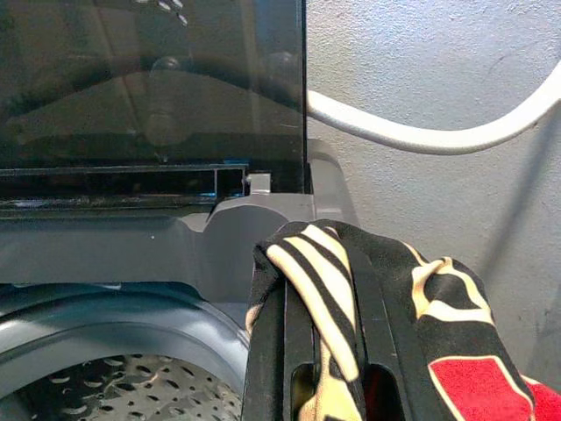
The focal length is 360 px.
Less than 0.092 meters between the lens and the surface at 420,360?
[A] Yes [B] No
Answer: [A]
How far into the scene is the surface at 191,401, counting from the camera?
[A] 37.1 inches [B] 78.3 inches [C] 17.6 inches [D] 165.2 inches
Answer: [C]
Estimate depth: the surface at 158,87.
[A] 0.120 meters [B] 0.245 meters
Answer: [B]
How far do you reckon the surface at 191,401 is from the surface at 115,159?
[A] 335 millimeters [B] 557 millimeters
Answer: [A]
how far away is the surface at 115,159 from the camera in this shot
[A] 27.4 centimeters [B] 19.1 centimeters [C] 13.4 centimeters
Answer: [A]
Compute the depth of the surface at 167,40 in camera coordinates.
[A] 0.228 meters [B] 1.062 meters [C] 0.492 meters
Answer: [A]
